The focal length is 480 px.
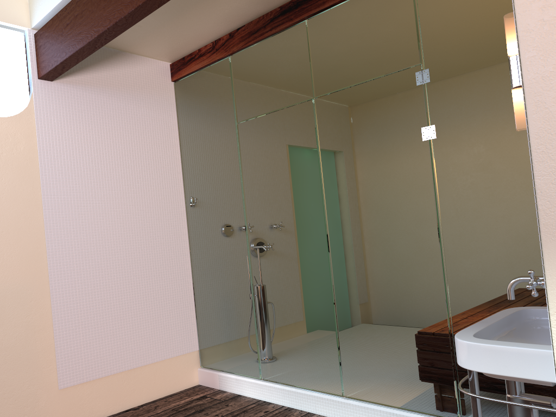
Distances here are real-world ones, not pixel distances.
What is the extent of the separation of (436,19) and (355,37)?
46 centimetres

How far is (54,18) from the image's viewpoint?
2.85m

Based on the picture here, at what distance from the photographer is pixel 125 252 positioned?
11.0 feet

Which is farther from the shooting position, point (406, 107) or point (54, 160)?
point (54, 160)

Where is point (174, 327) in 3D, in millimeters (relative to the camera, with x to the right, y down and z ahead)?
(-775, 744, 3603)

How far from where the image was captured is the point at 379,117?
2.55 metres

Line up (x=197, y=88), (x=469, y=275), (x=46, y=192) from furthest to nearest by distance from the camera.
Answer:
(x=197, y=88) > (x=46, y=192) > (x=469, y=275)

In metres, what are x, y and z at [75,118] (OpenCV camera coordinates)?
(-1.34, -0.72, 3.19)

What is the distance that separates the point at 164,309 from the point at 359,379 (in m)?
1.55

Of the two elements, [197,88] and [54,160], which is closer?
[54,160]

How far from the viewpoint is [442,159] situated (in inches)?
91.4

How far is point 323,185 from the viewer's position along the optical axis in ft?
9.25

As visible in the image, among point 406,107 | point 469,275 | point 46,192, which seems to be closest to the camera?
point 469,275

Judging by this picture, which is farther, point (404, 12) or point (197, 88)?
point (197, 88)

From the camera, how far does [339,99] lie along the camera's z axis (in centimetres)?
273

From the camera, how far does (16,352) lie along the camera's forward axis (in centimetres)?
281

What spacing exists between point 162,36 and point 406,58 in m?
1.76

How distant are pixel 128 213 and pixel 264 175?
3.37 feet

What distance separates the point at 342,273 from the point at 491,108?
1158mm

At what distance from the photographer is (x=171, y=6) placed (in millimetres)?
2924

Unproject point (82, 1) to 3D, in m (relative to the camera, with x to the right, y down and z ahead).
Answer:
(-1.06, -1.23, 2.60)

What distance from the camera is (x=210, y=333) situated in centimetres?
363

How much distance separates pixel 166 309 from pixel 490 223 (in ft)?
7.68
